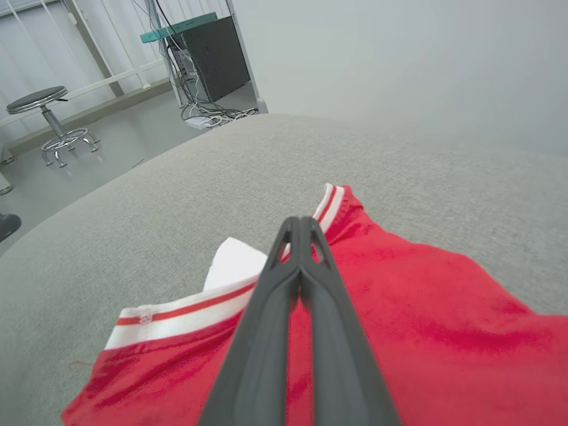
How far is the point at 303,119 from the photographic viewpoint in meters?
0.495

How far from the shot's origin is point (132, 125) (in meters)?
2.176

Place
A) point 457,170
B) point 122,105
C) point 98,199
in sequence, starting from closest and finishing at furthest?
point 457,170, point 98,199, point 122,105

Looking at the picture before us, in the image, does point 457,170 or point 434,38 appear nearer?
point 457,170

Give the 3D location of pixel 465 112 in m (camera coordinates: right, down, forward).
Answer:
(0.357, -0.198, 0.544)

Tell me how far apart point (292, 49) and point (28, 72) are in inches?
91.60

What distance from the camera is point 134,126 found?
6.968 ft

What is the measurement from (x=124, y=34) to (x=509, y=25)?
2771 millimetres

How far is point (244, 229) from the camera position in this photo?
257 mm

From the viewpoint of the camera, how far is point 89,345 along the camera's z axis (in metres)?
0.206

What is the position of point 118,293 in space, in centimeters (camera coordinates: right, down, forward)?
(-13.1, 6.4, 23.7)

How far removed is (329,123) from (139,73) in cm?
258.6

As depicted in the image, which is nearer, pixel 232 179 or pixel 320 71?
pixel 232 179

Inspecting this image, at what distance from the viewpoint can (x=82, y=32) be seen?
7.371 feet

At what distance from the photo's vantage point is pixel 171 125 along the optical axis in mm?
2056

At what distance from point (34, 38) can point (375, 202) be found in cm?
289.5

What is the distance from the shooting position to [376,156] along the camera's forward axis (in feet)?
1.033
